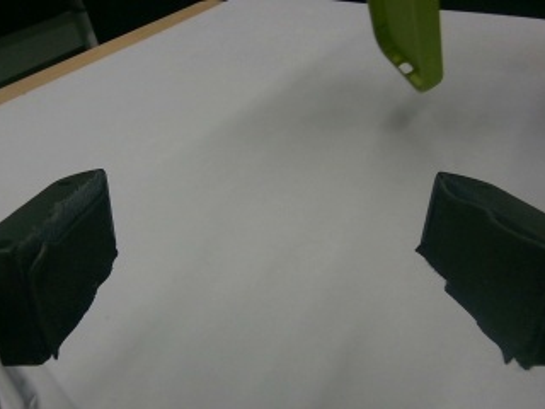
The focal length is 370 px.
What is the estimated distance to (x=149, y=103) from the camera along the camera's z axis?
1.143 feet

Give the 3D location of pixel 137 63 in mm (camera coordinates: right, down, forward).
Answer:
(-158, -164, 419)

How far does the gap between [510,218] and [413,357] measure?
0.380 ft

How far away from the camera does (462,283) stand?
0.279ft

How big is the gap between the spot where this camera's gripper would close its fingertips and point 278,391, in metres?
0.099

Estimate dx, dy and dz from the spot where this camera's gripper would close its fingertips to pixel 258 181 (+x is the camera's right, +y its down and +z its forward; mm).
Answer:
(-7, -12, 151)

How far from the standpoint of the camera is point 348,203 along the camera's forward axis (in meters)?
0.240

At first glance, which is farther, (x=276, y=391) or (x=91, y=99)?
(x=91, y=99)

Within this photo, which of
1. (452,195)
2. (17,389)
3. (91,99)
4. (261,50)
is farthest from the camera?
(261,50)

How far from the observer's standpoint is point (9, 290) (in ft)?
0.198

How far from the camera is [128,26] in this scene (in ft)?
7.401

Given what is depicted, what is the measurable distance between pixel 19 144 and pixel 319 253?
280 mm

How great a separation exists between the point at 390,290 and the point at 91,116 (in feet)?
0.986

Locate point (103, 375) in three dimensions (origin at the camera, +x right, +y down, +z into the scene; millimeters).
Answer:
(-78, 79, 164)

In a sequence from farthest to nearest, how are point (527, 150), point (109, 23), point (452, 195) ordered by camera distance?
point (109, 23) → point (527, 150) → point (452, 195)

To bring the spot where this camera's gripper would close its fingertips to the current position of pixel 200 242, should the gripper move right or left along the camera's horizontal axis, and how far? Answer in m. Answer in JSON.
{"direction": "left", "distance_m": 0.040}

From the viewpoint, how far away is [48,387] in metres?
0.159

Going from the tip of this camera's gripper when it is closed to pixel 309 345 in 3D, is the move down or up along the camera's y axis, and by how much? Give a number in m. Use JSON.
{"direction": "down", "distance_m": 0.070}

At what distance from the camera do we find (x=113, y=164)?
0.281 m

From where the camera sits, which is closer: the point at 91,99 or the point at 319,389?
the point at 319,389

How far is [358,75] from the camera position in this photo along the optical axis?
36.4 cm

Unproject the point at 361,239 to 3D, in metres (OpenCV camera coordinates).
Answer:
(0.051, 0.020, 0.219)

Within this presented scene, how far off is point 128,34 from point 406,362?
58.1 cm

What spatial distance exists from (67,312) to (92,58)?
1.701 ft

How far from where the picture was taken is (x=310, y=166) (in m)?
0.268

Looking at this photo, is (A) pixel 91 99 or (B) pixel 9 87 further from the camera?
(B) pixel 9 87

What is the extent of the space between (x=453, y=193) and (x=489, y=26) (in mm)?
444
